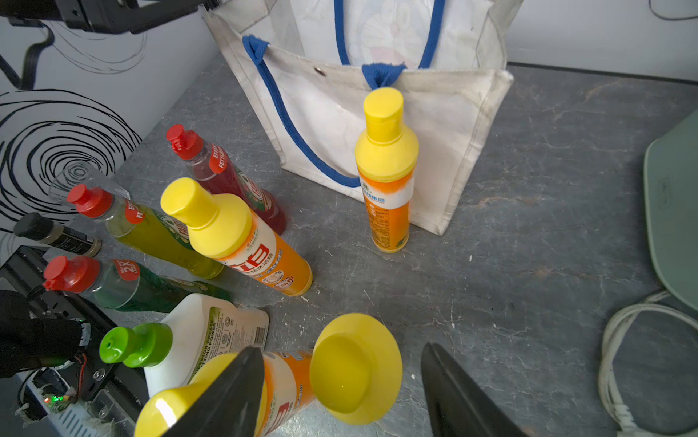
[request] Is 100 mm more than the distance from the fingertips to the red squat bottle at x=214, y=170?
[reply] No
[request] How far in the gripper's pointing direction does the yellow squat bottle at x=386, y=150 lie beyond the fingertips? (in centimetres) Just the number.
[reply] 12.6
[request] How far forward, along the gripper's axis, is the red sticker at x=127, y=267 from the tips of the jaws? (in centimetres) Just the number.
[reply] 14.1
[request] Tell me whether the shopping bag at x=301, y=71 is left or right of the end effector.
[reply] left
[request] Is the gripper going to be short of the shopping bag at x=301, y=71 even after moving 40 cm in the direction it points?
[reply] No
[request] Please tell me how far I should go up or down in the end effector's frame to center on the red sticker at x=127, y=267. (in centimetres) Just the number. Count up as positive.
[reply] -6.9
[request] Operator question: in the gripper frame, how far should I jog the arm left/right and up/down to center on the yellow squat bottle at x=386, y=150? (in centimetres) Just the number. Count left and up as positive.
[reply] (-3.3, 4.7)
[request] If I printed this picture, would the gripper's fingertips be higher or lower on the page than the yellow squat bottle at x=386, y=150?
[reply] Lower
